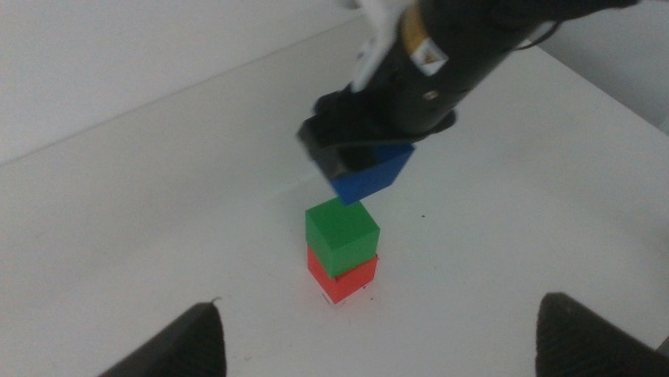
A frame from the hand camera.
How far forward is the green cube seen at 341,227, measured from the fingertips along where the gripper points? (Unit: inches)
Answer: 12.8in
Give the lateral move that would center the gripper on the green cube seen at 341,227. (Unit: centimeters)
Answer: 2.2cm to the left
